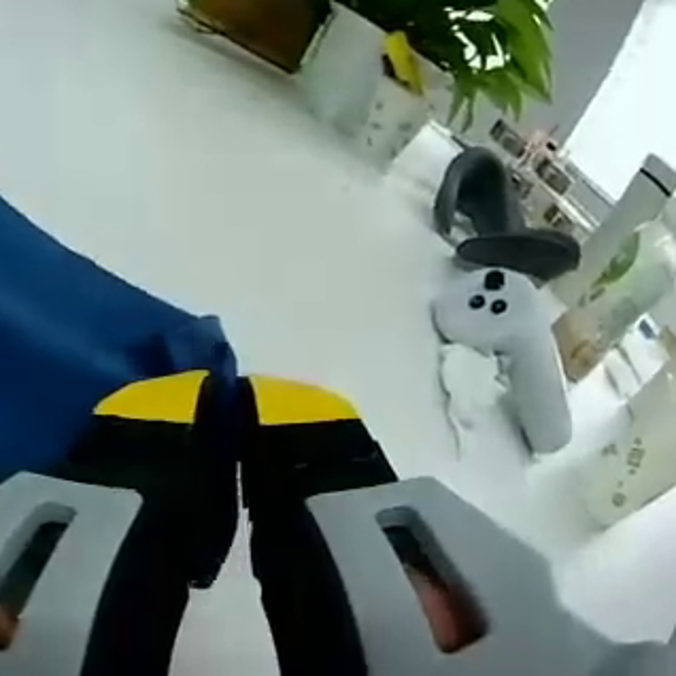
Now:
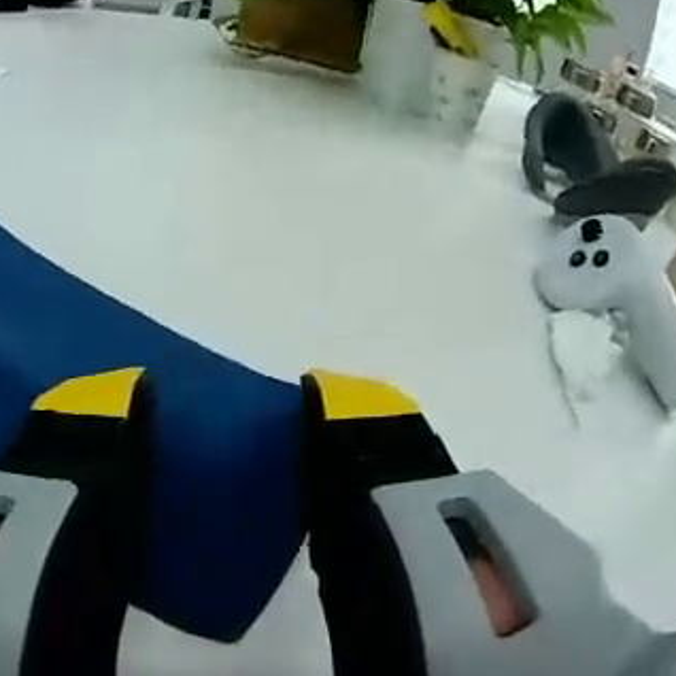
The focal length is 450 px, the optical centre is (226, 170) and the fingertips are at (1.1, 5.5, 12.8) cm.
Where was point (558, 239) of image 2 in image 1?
[458, 280]
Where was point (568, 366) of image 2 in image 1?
[456, 393]
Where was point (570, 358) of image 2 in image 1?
[459, 386]
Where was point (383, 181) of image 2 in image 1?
[312, 188]
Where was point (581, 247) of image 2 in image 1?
[481, 293]
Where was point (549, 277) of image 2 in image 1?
[447, 312]
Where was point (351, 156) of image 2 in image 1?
[285, 156]
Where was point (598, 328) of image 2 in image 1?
[486, 366]
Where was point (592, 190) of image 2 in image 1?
[495, 244]
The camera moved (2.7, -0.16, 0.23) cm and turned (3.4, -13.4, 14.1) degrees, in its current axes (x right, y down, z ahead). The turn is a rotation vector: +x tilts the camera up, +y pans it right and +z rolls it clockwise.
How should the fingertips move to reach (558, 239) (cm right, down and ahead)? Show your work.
Same point in image 1: (458, 280)
Lens distortion: too large to triangulate
Depth ~ 20.8 cm
Right of the camera ~ 19.4 cm
Down from the camera ~ 4.0 cm
Offset = (right, down, depth) - fingertips = (19.4, 4.0, 20.8) - (1.1, 5.5, 12.8) = (18.3, -1.5, 8.0) cm
Is that point where the fingertips would close? no
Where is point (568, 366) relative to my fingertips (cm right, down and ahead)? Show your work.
Same point in image 1: (456, 393)
Lens distortion: too large to triangulate
Depth ~ 13.8 cm
Right of the camera ~ 14.8 cm
Down from the camera ~ 8.5 cm
Offset = (right, down, depth) - fingertips = (14.8, 8.5, 13.8) - (1.1, 5.5, 12.8) = (13.7, 3.0, 1.0) cm
Is that point where the fingertips would close? no
